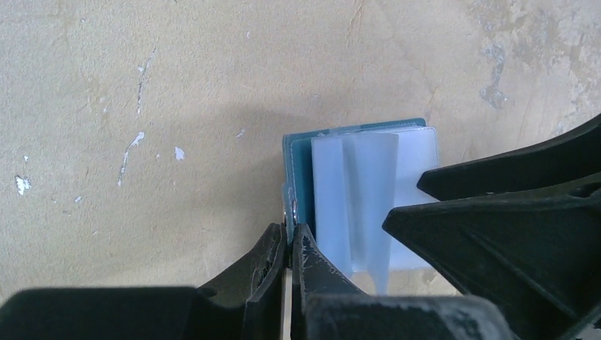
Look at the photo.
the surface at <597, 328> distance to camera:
11.6 centimeters
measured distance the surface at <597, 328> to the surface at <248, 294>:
13.3 centimeters
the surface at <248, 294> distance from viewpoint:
7.1 centimeters
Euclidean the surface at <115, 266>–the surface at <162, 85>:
9.9 centimeters
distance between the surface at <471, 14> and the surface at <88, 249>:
32.5 centimeters
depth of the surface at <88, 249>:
16.6 centimeters
